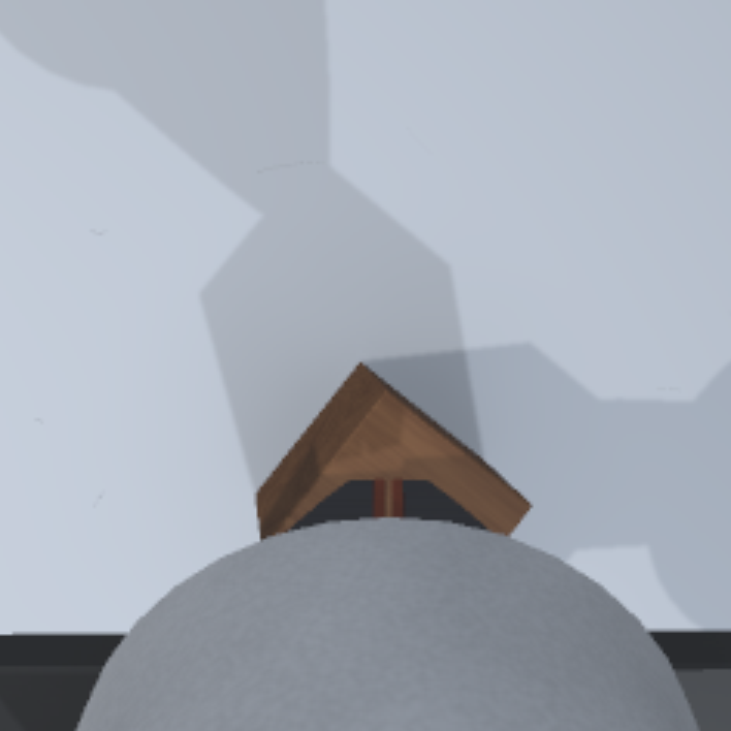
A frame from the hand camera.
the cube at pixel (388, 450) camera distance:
16.6 cm
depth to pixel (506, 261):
19.7 cm
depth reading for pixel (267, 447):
19.6 cm
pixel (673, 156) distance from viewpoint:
19.9 cm
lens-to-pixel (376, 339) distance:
19.6 cm
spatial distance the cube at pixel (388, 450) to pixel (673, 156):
8.7 cm
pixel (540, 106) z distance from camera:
19.4 cm
